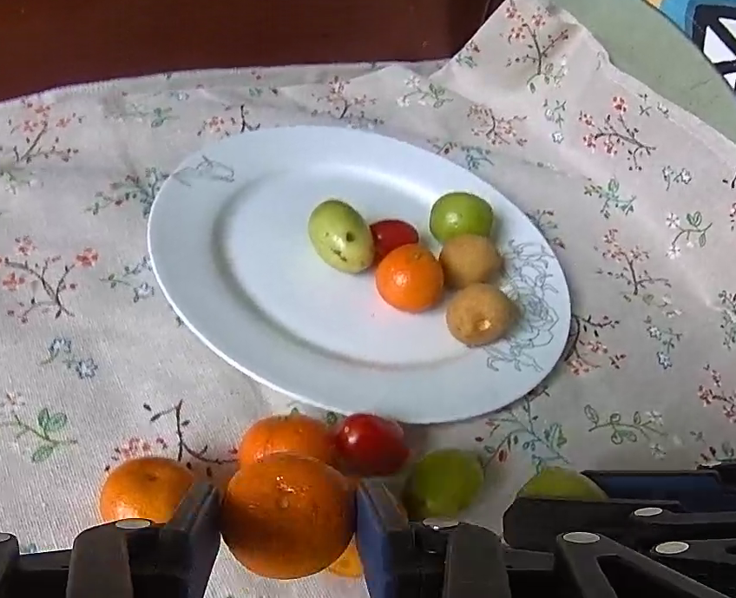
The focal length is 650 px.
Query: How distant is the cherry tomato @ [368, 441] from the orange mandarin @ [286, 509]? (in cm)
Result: My estimate is 8.1cm.
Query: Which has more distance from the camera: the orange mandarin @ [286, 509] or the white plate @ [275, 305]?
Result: Farther: the white plate
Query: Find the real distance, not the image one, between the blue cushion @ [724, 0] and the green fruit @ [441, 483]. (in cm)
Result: My estimate is 33.7cm.
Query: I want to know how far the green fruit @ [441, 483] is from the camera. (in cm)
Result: Roughly 21.6cm.
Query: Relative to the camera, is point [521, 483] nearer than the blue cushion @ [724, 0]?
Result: yes
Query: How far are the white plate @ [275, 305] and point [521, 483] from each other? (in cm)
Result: About 12.7cm apart.
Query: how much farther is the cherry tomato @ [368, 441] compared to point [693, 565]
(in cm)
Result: 11.2cm.
